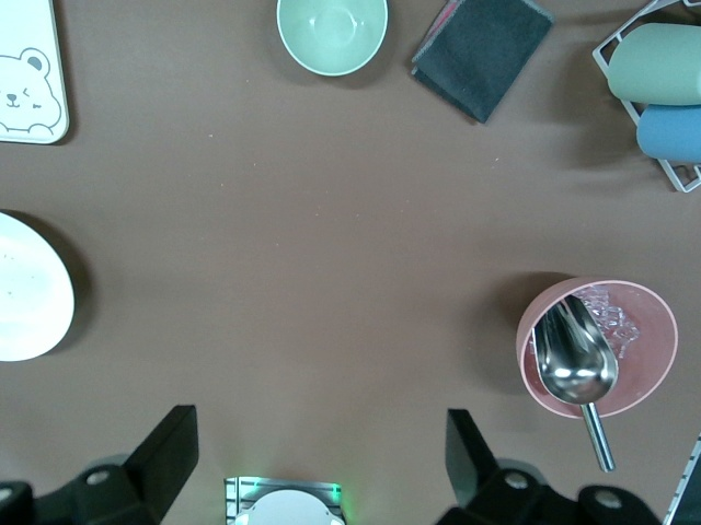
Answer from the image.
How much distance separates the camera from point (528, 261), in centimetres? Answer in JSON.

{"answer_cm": 60}

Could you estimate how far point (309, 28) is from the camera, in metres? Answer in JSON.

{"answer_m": 0.50}

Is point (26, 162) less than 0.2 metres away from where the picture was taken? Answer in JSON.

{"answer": false}

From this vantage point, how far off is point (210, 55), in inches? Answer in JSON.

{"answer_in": 20}

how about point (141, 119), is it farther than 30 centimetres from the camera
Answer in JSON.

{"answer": true}

